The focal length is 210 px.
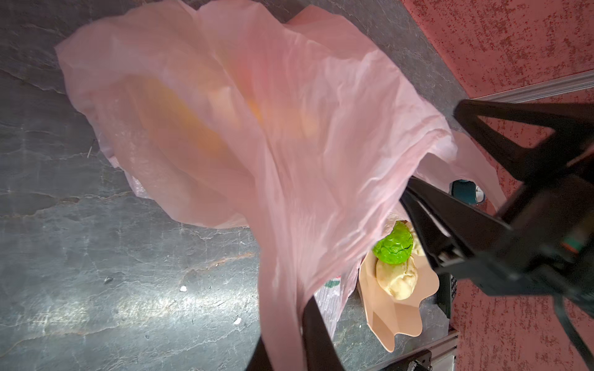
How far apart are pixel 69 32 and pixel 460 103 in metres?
0.302

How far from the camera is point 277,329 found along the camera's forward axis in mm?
70

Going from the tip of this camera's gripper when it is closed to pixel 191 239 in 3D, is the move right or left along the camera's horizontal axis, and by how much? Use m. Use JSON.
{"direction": "left", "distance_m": 0.111}

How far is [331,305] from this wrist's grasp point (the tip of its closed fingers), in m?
0.285

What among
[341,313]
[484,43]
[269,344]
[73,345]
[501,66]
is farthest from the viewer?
[501,66]

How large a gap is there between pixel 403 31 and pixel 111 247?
23.90 inches

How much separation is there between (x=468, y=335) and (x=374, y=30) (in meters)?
0.865

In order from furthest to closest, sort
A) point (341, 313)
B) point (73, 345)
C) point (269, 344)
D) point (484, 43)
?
point (484, 43)
point (341, 313)
point (73, 345)
point (269, 344)

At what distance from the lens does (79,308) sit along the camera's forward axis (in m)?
0.179

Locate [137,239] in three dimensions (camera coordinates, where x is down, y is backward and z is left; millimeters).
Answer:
(50, -200, 151)

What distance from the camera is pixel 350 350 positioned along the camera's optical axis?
37.9 cm

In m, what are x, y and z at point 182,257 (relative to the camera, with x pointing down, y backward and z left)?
(0.073, -0.222, 0.119)

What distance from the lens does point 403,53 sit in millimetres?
458

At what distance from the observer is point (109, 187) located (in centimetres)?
18.8

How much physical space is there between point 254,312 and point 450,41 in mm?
734

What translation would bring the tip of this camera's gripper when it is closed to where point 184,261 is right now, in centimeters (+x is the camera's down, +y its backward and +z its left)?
(2.7, -12.9, 11.8)

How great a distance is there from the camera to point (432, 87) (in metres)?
0.539

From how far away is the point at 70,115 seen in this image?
0.172 meters

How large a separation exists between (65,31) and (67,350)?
0.811 ft

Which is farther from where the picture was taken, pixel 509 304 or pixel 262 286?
pixel 509 304

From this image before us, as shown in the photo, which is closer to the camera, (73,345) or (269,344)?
(269,344)

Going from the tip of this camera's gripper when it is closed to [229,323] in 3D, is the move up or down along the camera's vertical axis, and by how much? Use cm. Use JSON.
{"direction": "down", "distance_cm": 10.7}

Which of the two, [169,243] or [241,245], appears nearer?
[169,243]

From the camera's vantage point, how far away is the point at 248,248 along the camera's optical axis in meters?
0.264

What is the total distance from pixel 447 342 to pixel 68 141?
0.932 m

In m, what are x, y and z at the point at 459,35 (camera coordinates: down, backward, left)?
(-0.350, -0.524, -0.415)

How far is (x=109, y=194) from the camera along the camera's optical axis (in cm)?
18.8
